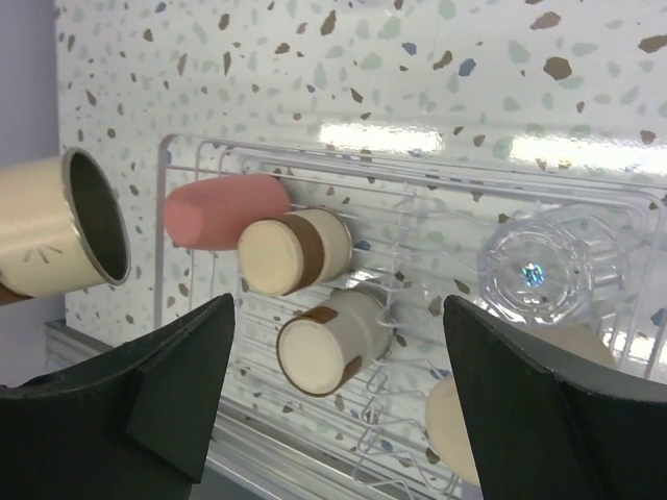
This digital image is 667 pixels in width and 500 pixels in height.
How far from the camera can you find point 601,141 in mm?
313

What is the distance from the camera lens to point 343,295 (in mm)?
394

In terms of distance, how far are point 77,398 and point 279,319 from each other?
0.42m

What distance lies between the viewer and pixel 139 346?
9.6 cm

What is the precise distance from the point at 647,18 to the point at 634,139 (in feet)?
0.28

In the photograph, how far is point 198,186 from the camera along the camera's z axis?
35.3cm

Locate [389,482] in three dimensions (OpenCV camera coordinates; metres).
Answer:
(0.051, 0.242, 0.435)

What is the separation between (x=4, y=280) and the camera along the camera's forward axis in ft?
0.64

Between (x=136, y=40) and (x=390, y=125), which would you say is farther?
(x=136, y=40)

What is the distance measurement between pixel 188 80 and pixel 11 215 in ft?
1.23

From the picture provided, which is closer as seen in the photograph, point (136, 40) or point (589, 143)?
point (589, 143)

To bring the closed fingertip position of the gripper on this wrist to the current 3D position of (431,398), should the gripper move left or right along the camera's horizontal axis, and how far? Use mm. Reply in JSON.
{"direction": "right", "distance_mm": 54}

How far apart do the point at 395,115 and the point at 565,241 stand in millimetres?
220

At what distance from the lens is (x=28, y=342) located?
2.322 ft

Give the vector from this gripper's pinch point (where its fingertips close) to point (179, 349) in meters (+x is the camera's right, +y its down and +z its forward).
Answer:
(-0.038, 0.005, -0.050)

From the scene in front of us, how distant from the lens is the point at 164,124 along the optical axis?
530 mm

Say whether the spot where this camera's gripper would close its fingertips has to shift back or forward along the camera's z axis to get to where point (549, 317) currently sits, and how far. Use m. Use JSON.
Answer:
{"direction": "forward", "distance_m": 0.081}

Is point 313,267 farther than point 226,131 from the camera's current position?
No

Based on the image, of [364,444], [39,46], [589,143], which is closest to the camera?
[589,143]

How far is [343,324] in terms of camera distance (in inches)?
13.44

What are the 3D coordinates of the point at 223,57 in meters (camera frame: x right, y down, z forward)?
(-0.137, -0.230, 0.472)

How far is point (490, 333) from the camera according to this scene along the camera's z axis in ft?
0.34

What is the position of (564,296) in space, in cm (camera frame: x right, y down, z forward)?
(12.3, 2.2, 22.4)

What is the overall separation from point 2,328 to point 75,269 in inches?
25.34

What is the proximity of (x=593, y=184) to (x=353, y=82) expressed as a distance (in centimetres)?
23.3

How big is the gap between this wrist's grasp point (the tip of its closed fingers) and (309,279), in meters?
0.20

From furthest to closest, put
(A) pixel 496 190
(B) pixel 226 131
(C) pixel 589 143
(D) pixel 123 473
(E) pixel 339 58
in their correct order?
(B) pixel 226 131, (E) pixel 339 58, (A) pixel 496 190, (C) pixel 589 143, (D) pixel 123 473
